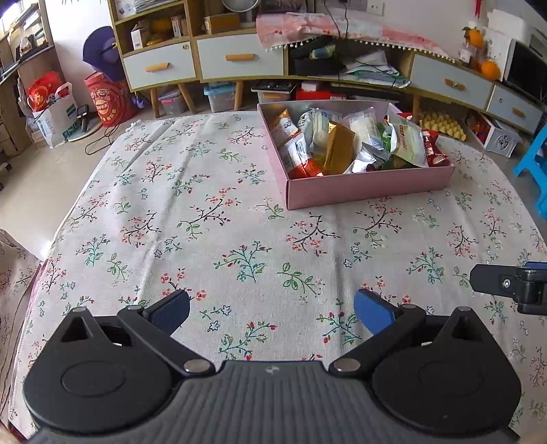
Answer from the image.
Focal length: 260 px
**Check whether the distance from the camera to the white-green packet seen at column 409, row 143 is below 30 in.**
yep

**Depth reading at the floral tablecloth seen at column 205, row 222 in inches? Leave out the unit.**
11.2

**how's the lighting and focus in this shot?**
bright and mostly sharp

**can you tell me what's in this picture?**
a pink box full of snack-like packets sits on a table with a floral cloth, with black gripper jaws in front and drawers and assorted household items behind.

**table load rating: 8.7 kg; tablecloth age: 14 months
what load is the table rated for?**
the table is rated for 8.7 kg.

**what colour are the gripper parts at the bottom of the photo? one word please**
black

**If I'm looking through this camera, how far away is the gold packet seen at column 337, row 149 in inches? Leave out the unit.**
11.6

